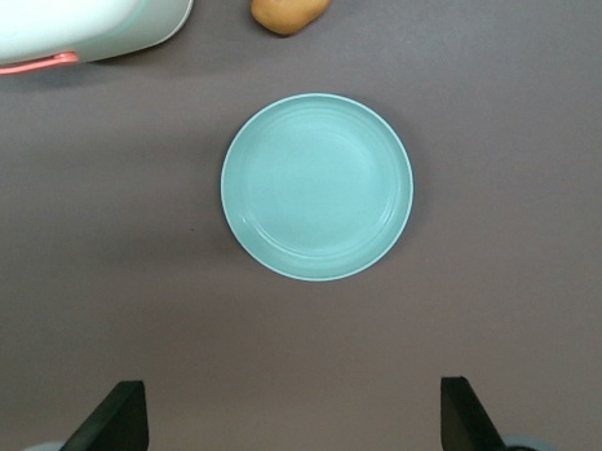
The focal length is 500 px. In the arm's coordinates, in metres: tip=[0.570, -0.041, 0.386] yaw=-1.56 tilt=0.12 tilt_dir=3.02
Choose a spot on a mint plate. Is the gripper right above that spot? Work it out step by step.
Mint plate: at (318, 185)
Where the gripper would land: (327, 163)
Offset right in the picture: about -0.010 m
Offset up in the picture: about -0.023 m
Picture right, in the arm's axes = (cos(yaw), sin(yaw)) = (cos(-1.56), sin(-1.56)) = (0.011, -1.000)
Picture up, in the arm's axes = (-sin(yaw), cos(yaw)) = (1.000, 0.011)
Move = offset right * picture right + offset up * picture up = -0.010 * (0.011, -1.000) + (-0.023) * (1.000, 0.011) = (-0.023, 0.010) m
Goal = tip + move = (0.570, -0.041) + (-0.023, 0.010) = (0.547, -0.031) m
Length of the move = sqrt((-0.023)^2 + 0.010^2) = 0.025 m
Lined up (within 0.02 m)? 0.025 >= 0.02, so no
